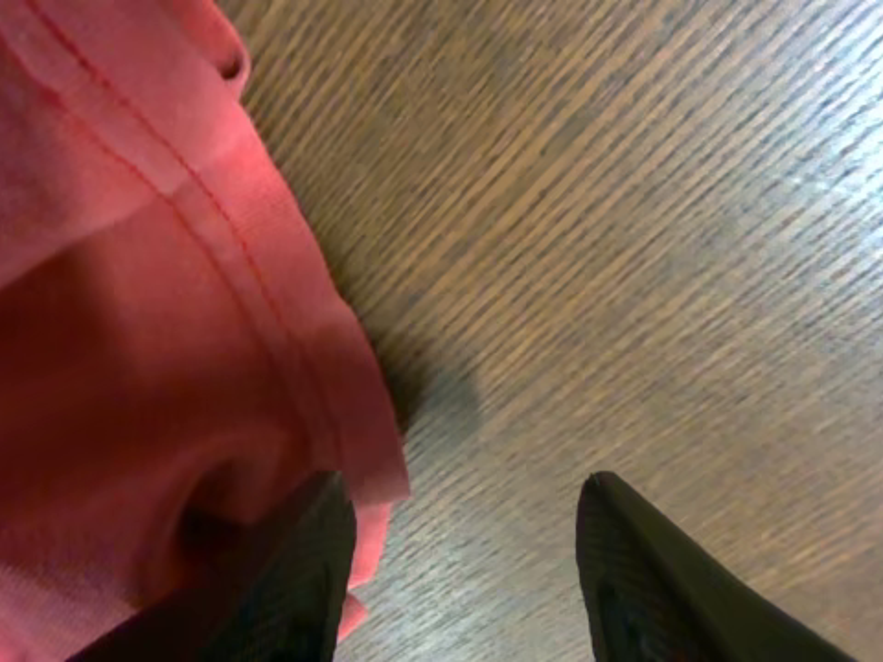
1. Which way is the cloth at column 129, row 376, left or right of the gripper jaws?
left
2. Give the vertical distance between the gripper's pointing direction and the cloth at column 129, row 376 in the hand-mounted camera view. I need it in cm.
2.2 up
